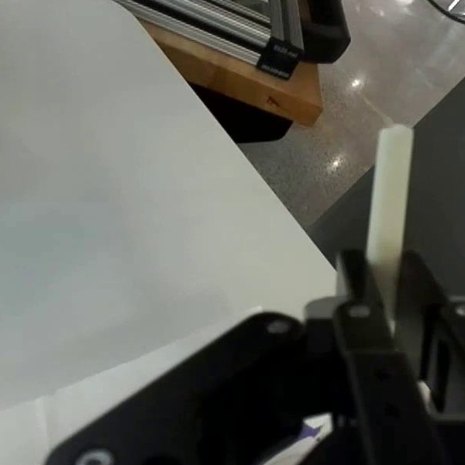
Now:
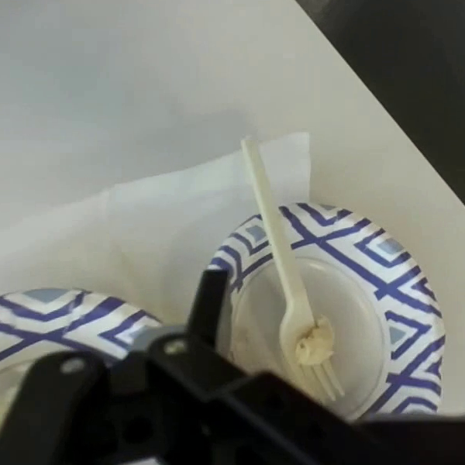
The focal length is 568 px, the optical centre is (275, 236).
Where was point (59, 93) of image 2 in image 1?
[17, 292]
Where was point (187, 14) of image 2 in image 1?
[175, 219]
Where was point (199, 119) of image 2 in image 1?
[174, 330]
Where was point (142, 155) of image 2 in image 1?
[101, 369]
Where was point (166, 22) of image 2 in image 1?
[151, 226]
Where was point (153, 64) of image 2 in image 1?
[131, 267]
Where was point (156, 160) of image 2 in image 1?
[116, 376]
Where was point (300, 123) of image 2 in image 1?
hidden
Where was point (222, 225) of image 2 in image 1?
hidden
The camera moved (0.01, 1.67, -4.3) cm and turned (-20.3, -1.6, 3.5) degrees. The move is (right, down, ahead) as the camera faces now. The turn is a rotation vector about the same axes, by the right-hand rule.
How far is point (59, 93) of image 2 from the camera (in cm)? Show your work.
Same point in image 1: (17, 292)
Lens distortion: small
With the camera's turn undone = (17, 292) rotated by (20.3, 1.6, -3.5) degrees = (28, 104)
Shift in x = 28 − 59 = -31 px
Pixels from centre = 28 − 275 = -247 px
Depth = (focal length × move right − pixels from centre × move ahead) / shift = (568 × 0.01 − (-247) × (-4.3)) / (-31) = (5.68 − 1062.1) / (-31) = -1056.42 / (-31) = 34.1 cm
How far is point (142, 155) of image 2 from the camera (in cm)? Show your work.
Same point in image 1: (101, 369)
Lens distortion: small
With the camera's turn undone = (101, 369) rotated by (20.3, 1.6, -3.5) degrees = (124, 175)
Shift in y = 175 − 155 = 20 px
Pixels from centre = 175 − 236 = -61 px
Depth = (focal length × move down − pixels from centre × move ahead) / shift = (568 × 1.67 − (-61) × (-4.3)) / 20 = (948.56 − 262.3) / 20 = 686.26 / 20 = 34.3 cm
